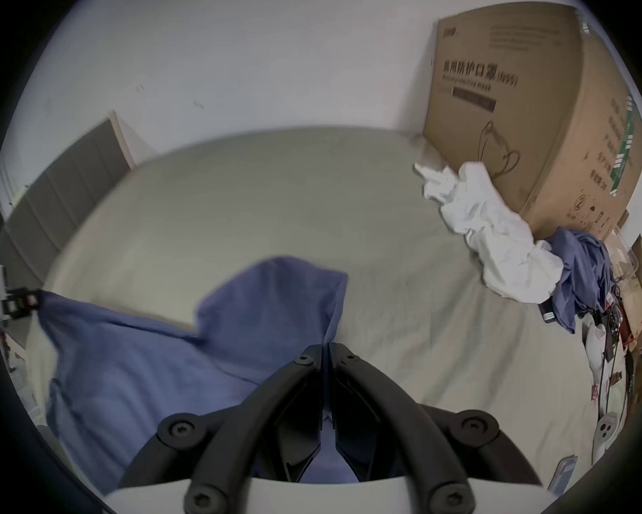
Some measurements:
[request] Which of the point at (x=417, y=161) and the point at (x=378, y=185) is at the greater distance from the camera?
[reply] the point at (x=417, y=161)
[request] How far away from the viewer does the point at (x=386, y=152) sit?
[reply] 0.490 meters
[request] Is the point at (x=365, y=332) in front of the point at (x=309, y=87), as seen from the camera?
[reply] yes
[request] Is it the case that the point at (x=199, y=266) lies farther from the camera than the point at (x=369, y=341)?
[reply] yes
